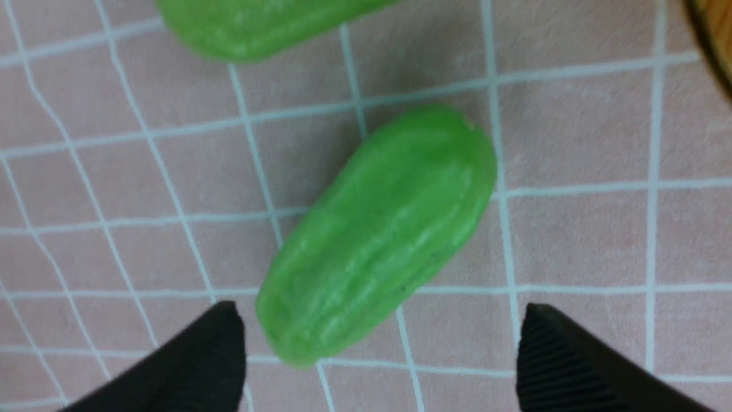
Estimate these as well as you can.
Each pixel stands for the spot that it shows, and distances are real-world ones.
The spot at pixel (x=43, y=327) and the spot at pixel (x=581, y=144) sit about 33.1cm from each other.
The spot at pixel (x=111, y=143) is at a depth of 23.9cm.
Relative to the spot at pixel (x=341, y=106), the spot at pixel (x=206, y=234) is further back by 5.0cm.
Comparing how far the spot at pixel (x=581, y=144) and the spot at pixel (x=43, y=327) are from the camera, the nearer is the spot at pixel (x=581, y=144).
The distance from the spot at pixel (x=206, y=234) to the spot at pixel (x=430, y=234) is 12.5cm.
